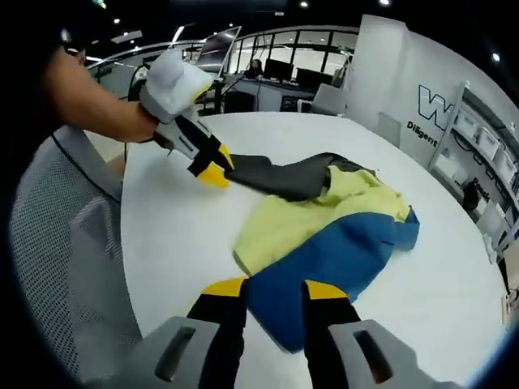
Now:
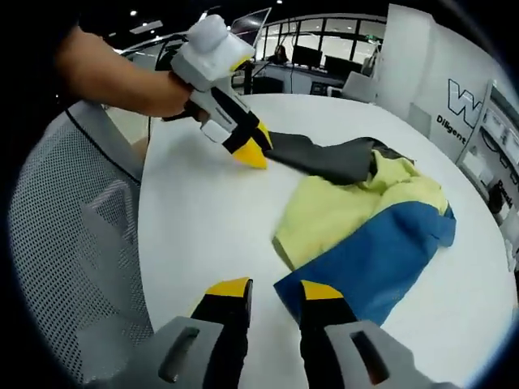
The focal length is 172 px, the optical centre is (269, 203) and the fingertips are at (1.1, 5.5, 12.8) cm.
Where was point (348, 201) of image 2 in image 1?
[300, 215]
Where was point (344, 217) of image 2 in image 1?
[295, 230]
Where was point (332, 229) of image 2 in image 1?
[283, 241]
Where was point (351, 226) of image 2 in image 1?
[300, 238]
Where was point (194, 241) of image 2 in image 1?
[168, 255]
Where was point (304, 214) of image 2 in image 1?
[259, 229]
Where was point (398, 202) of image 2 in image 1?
[348, 214]
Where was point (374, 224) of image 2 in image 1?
[322, 235]
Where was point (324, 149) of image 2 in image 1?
[282, 168]
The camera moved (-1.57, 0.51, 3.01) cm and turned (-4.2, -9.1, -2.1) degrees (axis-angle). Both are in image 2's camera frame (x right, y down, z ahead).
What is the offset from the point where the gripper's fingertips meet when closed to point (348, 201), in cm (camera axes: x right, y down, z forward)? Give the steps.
In image 1: (300, 215)
Lens distortion: too large to triangulate
Depth by eye ≈ 18.6 cm
Right of the camera ≈ 9.2 cm
Down from the camera ≈ -0.2 cm
Offset = (right, down, depth) - fingertips = (9.2, -0.2, 18.6) - (1.1, 5.5, 12.8) = (8.1, -5.7, 5.8) cm
Between the fingers? no
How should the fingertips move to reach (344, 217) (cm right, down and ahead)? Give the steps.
In image 1: (295, 230)
Lens distortion: too large to triangulate
Depth by eye ≈ 16.0 cm
Right of the camera ≈ 7.4 cm
Down from the camera ≈ 1.4 cm
Offset = (right, down, depth) - fingertips = (7.4, 1.4, 16.0) - (1.1, 5.5, 12.8) = (6.3, -4.1, 3.2) cm
Between the fingers? no
